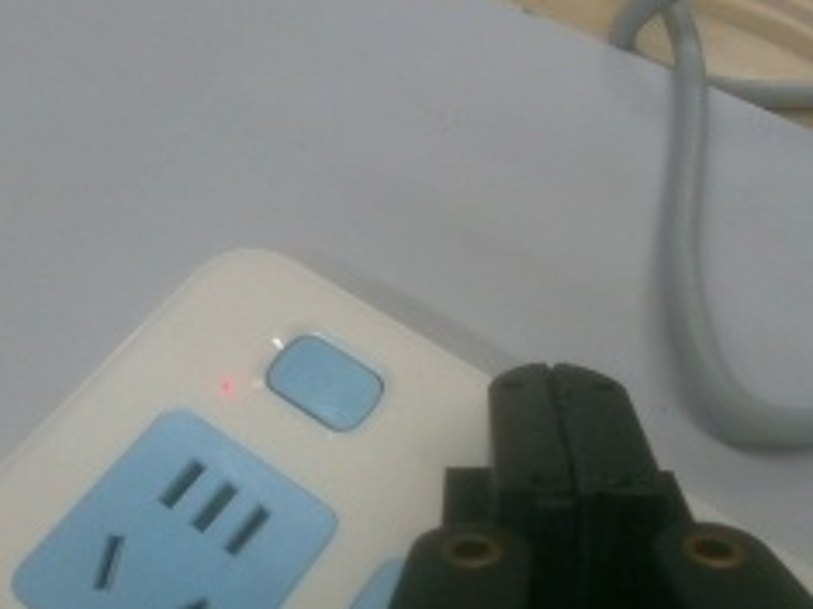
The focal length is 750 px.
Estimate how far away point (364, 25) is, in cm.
19.8
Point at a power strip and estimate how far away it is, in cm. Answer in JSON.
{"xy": [98, 486], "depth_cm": 11.1}
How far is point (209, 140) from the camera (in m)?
0.180
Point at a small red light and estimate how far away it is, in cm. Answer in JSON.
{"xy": [226, 385], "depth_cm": 11.8}
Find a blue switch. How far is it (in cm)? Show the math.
Position in the image: (326, 382)
Opposite edges: (305, 414), (344, 352)
Size in pixels = √((344 - 305)² + (414 - 352)²) = 73 px
True size ≈ 1.2 cm
Distance from the camera = focal length · true size / size in pixels = 750 · 1.2 / 73 = 12.3 cm
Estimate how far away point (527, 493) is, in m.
0.078
